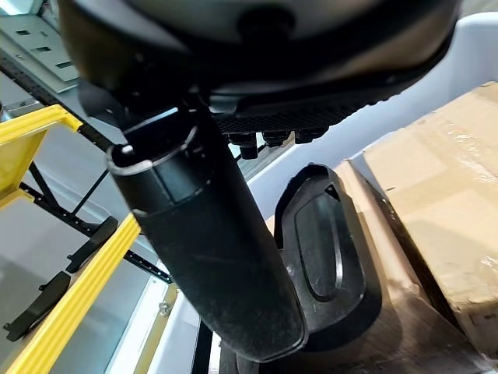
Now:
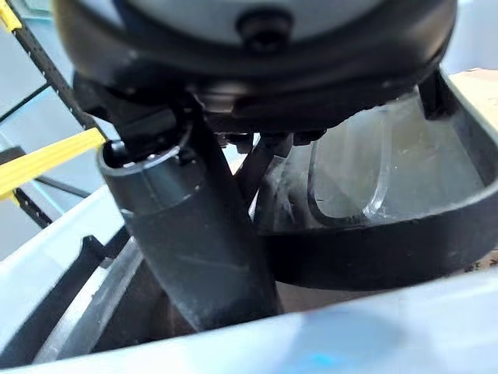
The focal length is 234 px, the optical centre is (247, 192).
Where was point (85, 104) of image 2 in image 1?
on the gripper
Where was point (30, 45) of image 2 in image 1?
[92, 136]
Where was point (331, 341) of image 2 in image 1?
out of view
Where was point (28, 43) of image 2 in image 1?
[90, 136]
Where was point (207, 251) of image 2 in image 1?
moved
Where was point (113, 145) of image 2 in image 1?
on the gripper
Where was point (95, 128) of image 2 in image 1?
hidden
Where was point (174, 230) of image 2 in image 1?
moved
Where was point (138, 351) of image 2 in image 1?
out of view
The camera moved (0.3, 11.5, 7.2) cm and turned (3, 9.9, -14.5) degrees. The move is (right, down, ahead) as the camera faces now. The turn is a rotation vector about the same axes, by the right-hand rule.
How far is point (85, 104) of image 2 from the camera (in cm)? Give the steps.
Match in image 1: it moves with the camera, so can't triangulate
Depth by eye ≈ 6.1 cm
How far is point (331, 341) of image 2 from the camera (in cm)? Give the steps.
Match in image 1: out of view, so can't triangulate
Depth by eye ≈ 5.4 cm
